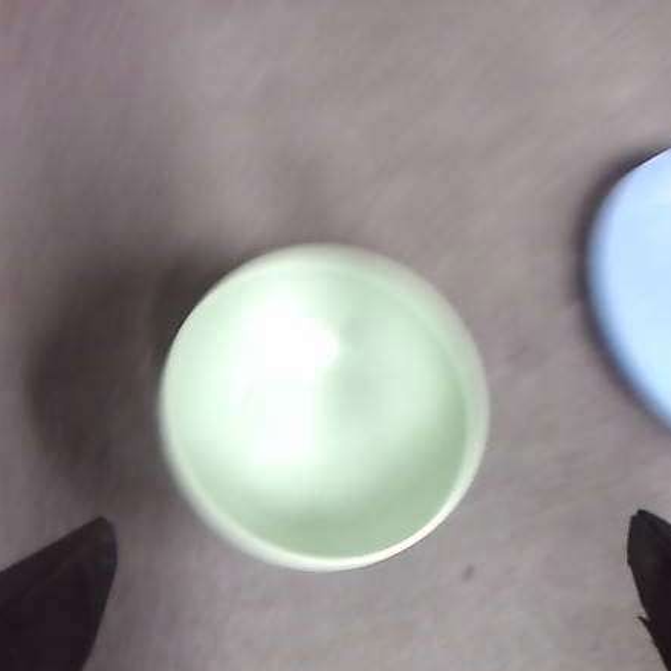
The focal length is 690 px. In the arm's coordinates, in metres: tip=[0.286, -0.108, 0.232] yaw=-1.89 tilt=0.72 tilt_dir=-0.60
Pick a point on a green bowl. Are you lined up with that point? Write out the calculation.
Green bowl: pixel (324, 404)
Going straight down, the gripper lands at: (270, 578)
Gap right in the image: about 0.021 m
Gap up in the image: about 0.082 m
Image right, in the arm's axes = (cos(yaw), sin(yaw)) = (cos(-1.89), sin(-1.89)) = (-0.314, -0.949)
Image up, in the arm's axes = (-sin(yaw), cos(yaw)) = (0.949, -0.314)
Move = gap right * image right + gap up * image up = 0.021 * (-0.314, -0.949) + 0.082 * (0.949, -0.314) = (0.071, -0.046) m
New position = tip + move = (0.286, -0.108) + (0.071, -0.046) = (0.357, -0.154) m
Length of the move = sqrt(0.071^2 + (-0.046)^2) = 0.085 m
Lined up (within 0.02 m)? 0.085 >= 0.02, so no
